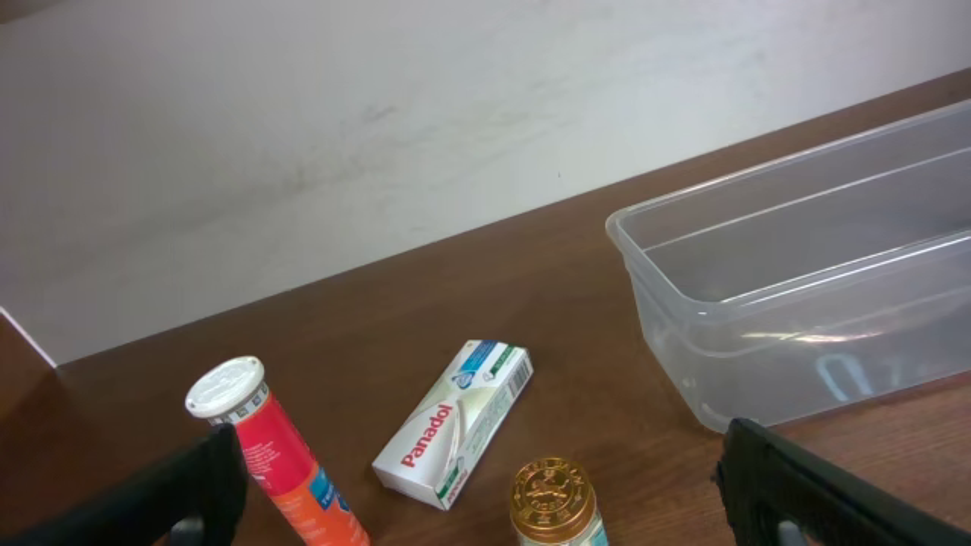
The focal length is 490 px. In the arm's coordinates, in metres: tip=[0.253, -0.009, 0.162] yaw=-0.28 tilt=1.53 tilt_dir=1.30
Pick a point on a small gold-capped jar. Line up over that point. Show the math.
Small gold-capped jar: pixel (554, 502)
Where the gripper would land: below the picture
Gap right in the picture: about -0.002 m
Gap up in the picture: about 0.070 m
Picture right, in the arm's axes = (cos(yaw), sin(yaw)) = (cos(-0.28), sin(-0.28)) = (0.961, -0.276)
Picture up, in the arm's axes = (-sin(yaw), cos(yaw)) = (0.276, 0.961)
Move = gap right * picture right + gap up * picture up = -0.002 * (0.961, -0.276) + 0.070 * (0.276, 0.961) = (0.017, 0.068) m
Goal = tip + move = (0.253, -0.009) + (0.017, 0.068) = (0.270, 0.059) m
Distance to move = sqrt(0.017^2 + 0.068^2) = 0.070 m
Lined up before the move (within 0.02 m)? 0.070 >= 0.02, so no
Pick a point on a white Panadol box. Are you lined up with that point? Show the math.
White Panadol box: pixel (452, 422)
Where the gripper would land: below the picture
Gap right in the picture: about -0.062 m
Gap up in the picture: about 0.156 m
Picture right, in the arm's axes = (cos(yaw), sin(yaw)) = (cos(-0.28), sin(-0.28)) = (0.961, -0.276)
Picture up, in the arm's axes = (-sin(yaw), cos(yaw)) = (0.276, 0.961)
Move = gap right * picture right + gap up * picture up = -0.062 * (0.961, -0.276) + 0.156 * (0.276, 0.961) = (-0.017, 0.167) m
Goal = tip + move = (0.253, -0.009) + (-0.017, 0.167) = (0.236, 0.158) m
Distance to move = sqrt((-0.017)^2 + 0.167^2) = 0.168 m
Lined up (within 0.02 m)? 0.168 >= 0.02, so no
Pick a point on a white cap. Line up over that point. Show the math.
White cap: pixel (226, 385)
Where the gripper would land: below the picture
Gap right in the picture: about -0.120 m
Gap up in the picture: about 0.087 m
Picture right, in the arm's axes = (cos(yaw), sin(yaw)) = (cos(-0.28), sin(-0.28)) = (0.961, -0.276)
Picture up, in the arm's axes = (-sin(yaw), cos(yaw)) = (0.276, 0.961)
Move = gap right * picture right + gap up * picture up = -0.120 * (0.961, -0.276) + 0.087 * (0.276, 0.961) = (-0.091, 0.117) m
Goal = tip + move = (0.253, -0.009) + (-0.091, 0.117) = (0.162, 0.108) m
Distance to move = sqrt((-0.091)^2 + 0.117^2) = 0.148 m
Lined up before the move (within 0.02 m)? 0.148 >= 0.02, so no
